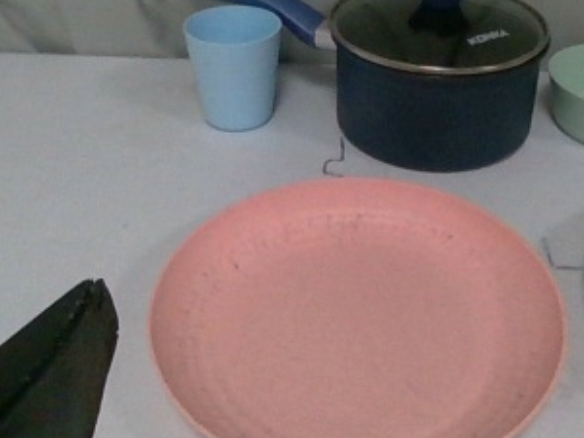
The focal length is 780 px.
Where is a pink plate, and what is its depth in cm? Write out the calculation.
Position in the image: (359, 331)
Edge pixels: (150, 334), (565, 334)
Span in the image = 565 - 150 = 415 px
Physical span ≈ 21.7 cm
Depth = focal length · physical span / span in the image = 780 · 21.7 / 415 = 40.8 cm
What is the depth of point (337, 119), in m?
0.636
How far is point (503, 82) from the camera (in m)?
0.550
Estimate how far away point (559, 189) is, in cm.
57.1
